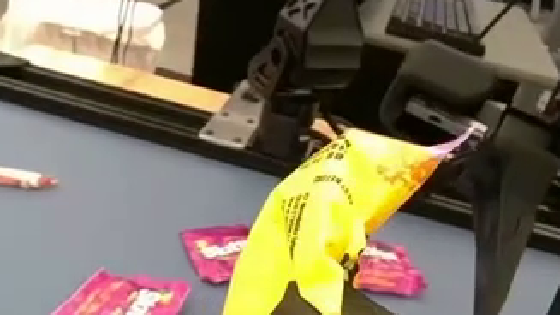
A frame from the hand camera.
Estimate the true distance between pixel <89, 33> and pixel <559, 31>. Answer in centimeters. Estimated: 156 cm.
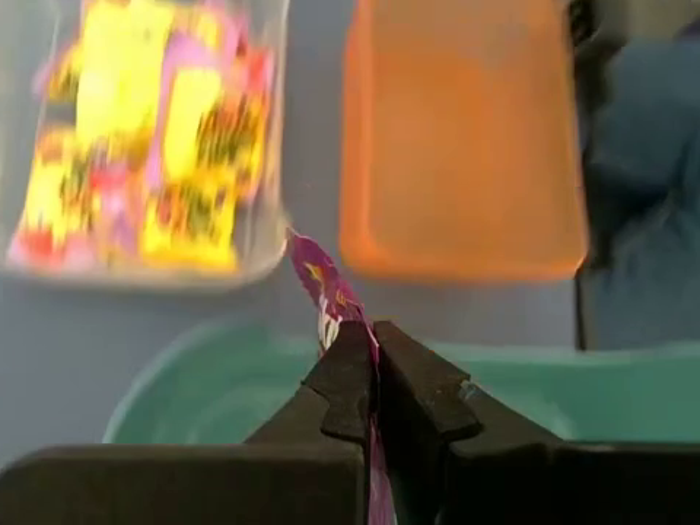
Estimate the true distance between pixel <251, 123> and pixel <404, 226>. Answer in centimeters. Estimated: 12 cm.
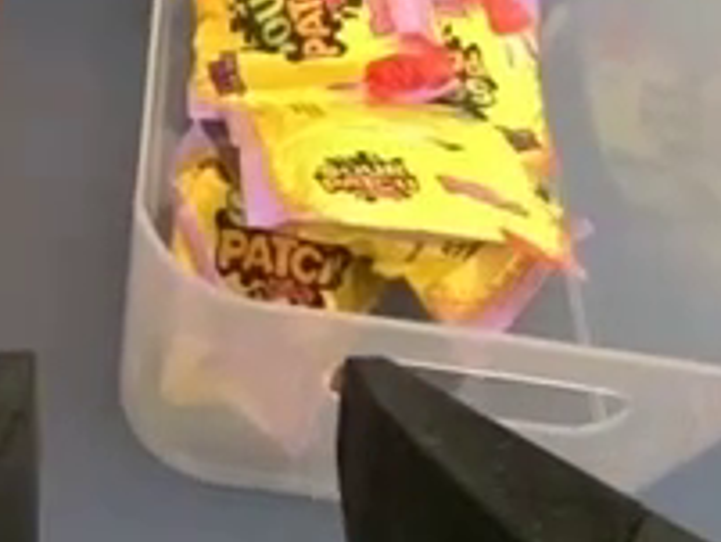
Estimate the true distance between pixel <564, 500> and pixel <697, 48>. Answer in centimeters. Estimated: 25 cm.
